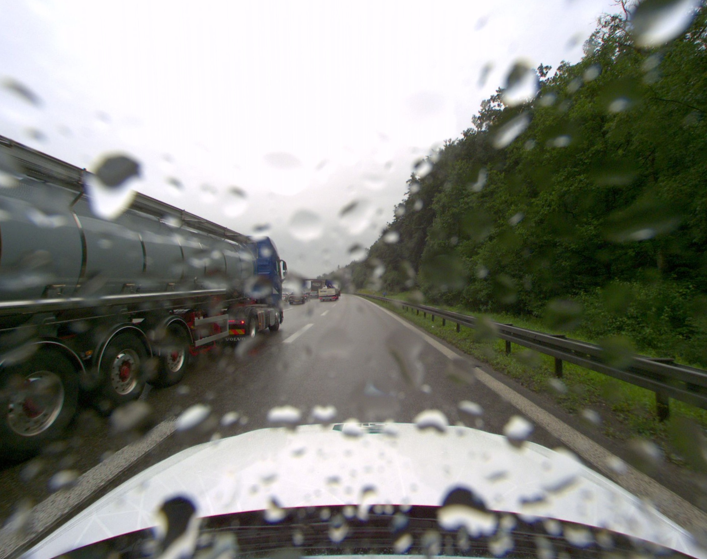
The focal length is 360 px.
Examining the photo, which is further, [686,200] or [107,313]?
[686,200]

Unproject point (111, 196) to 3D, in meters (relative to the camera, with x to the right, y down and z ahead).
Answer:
(-3.62, -1.22, 5.40)

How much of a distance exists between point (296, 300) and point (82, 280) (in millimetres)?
40035

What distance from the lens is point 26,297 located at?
150 inches

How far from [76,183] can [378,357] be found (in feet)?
20.0

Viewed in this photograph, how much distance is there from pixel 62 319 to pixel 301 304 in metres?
39.9

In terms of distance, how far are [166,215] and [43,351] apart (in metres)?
3.86

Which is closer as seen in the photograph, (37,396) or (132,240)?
(37,396)

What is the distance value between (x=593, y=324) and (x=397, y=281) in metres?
62.3

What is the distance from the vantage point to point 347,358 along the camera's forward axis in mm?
8141

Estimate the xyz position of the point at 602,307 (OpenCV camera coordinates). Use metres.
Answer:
(8.58, 0.96, 12.14)

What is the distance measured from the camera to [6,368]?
3.17 meters

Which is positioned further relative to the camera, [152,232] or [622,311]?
[622,311]

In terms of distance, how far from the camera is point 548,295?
20.5 meters

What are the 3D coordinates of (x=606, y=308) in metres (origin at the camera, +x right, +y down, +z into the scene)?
(8.30, 0.95, 11.52)

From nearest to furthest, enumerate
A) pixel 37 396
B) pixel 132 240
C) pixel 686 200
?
pixel 37 396, pixel 132 240, pixel 686 200

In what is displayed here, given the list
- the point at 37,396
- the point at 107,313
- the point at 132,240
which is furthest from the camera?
the point at 132,240

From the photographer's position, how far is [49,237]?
3.95m

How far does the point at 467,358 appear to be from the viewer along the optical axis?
7751mm

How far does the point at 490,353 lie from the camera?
296 inches

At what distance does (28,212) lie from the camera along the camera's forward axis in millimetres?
3769

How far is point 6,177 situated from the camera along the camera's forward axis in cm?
364

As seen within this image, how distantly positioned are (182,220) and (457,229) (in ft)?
99.6
